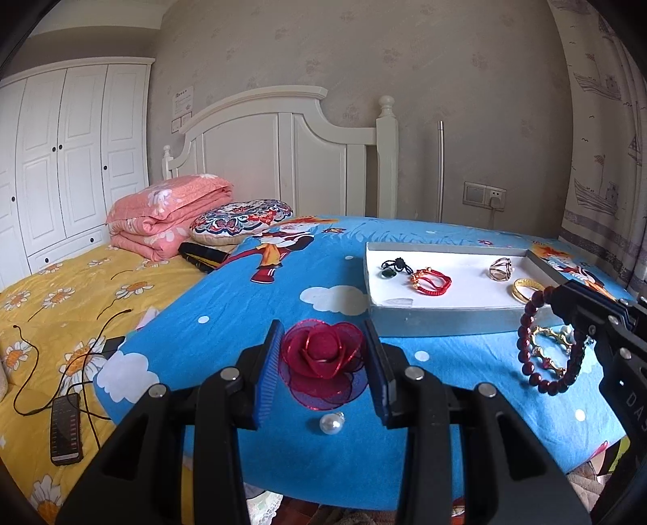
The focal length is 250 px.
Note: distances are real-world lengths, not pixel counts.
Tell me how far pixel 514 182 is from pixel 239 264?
96.4 cm

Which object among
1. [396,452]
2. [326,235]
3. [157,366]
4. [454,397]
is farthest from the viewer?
[326,235]

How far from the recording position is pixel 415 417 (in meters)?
0.060

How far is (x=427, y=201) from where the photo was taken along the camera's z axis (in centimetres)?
88.7

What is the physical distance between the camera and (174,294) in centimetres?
60.7

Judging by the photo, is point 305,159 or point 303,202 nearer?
point 305,159

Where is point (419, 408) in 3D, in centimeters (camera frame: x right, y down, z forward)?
(2.8, 4.2, 6.1)

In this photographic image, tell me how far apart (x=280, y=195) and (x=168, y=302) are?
2.382 ft

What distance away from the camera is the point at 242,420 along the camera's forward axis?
0.207 feet

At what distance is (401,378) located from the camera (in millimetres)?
77

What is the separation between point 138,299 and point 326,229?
0.558 metres

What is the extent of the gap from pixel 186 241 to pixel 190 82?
4.168 ft

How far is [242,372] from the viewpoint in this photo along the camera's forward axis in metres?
0.078

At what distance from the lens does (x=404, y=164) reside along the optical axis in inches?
34.43

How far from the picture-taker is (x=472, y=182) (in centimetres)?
78.0

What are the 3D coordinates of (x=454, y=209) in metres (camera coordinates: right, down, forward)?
(0.507, -0.217, 0.851)

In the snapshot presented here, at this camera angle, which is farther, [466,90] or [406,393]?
[466,90]
